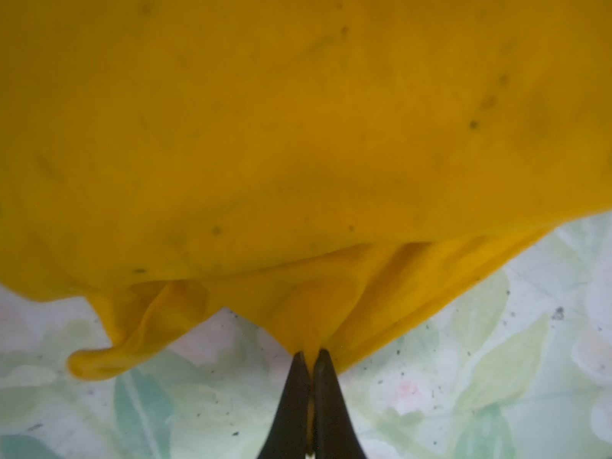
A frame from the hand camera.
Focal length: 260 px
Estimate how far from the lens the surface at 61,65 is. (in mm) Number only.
83
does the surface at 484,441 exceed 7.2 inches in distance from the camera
nope
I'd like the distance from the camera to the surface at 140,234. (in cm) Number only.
9.2
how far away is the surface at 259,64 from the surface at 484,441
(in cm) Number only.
17.5
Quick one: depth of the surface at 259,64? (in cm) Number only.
8.2
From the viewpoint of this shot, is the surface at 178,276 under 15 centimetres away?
yep
